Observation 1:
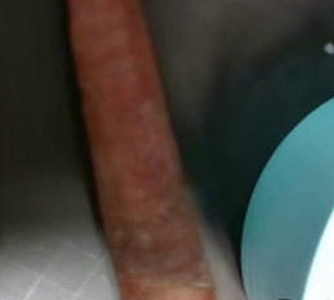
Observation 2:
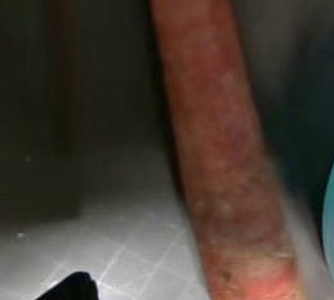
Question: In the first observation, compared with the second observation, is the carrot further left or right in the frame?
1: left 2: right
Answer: 1

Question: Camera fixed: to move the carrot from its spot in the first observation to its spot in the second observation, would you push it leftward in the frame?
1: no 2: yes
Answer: 1

